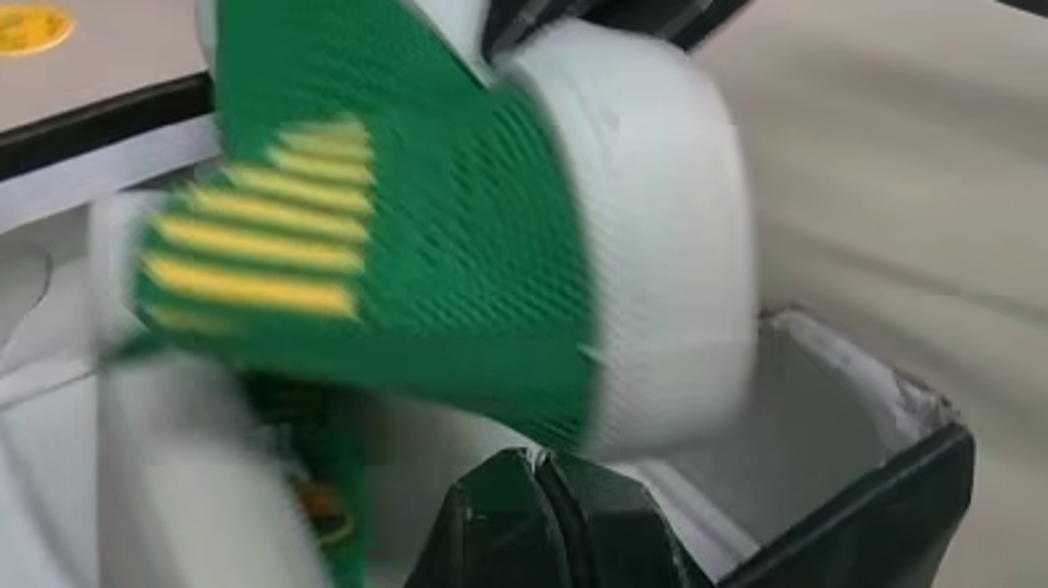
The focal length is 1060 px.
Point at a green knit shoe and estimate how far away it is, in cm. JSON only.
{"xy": [522, 251], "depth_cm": 11.0}
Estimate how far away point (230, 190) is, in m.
0.126
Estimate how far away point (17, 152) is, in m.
0.206
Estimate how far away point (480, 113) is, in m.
0.120
